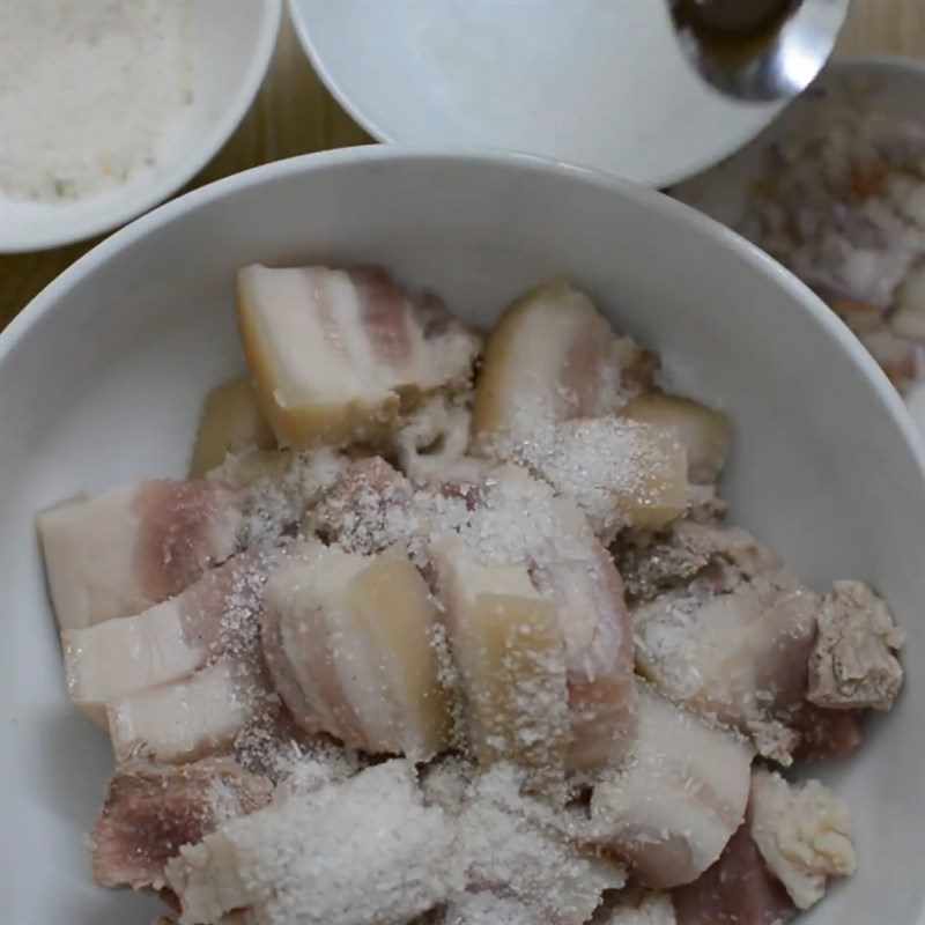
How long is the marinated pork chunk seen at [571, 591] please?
2.2 inches

